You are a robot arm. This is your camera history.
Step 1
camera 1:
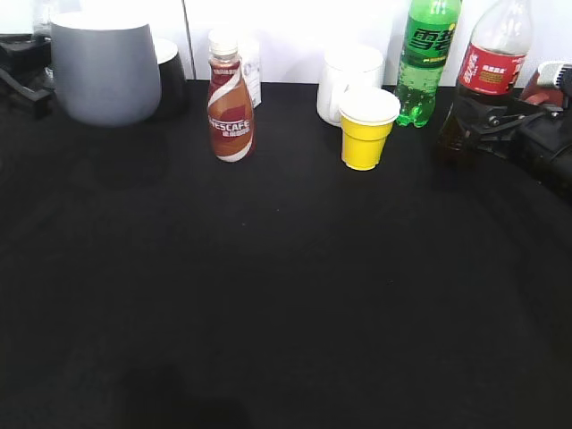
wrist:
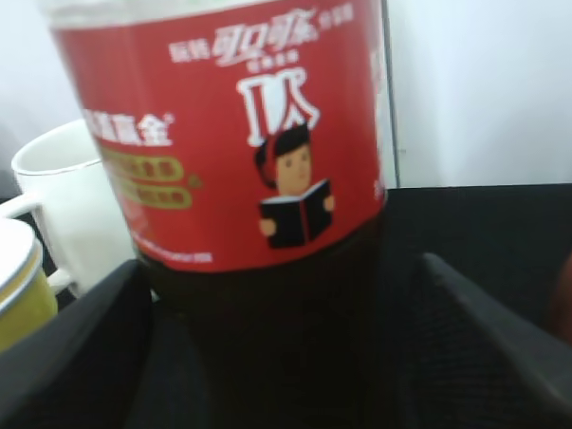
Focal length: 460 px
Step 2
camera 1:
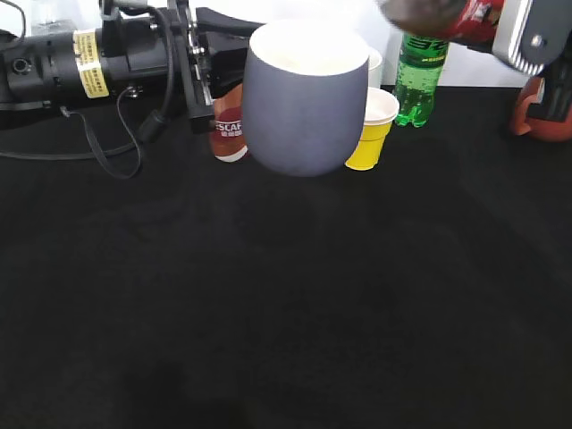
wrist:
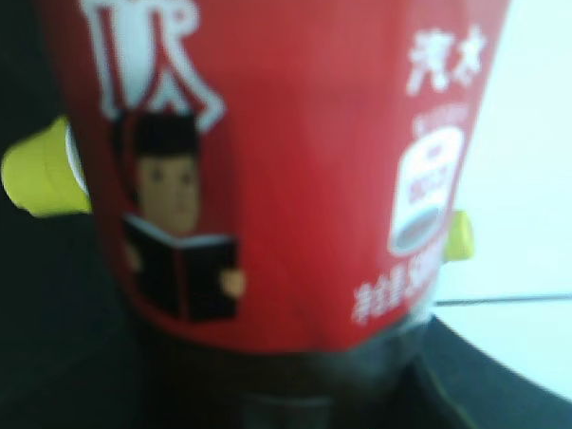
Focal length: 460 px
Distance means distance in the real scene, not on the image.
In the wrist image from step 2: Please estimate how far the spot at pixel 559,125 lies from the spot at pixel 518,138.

about 2.9 centimetres

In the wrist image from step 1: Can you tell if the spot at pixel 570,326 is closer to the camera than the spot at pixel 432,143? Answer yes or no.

yes

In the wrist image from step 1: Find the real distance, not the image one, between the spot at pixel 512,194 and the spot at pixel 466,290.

about 18.9 centimetres

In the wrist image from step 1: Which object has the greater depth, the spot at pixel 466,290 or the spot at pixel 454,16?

the spot at pixel 454,16

